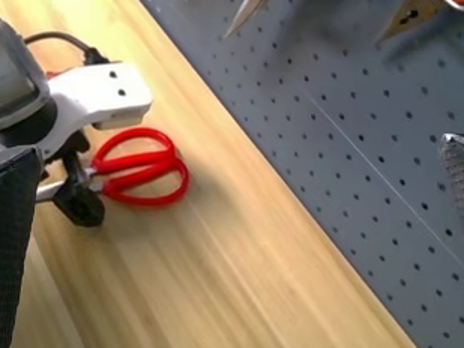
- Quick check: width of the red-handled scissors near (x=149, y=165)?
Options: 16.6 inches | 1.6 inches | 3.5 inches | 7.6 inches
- 3.5 inches
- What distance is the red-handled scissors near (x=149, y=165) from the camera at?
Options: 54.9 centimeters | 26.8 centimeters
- 54.9 centimeters
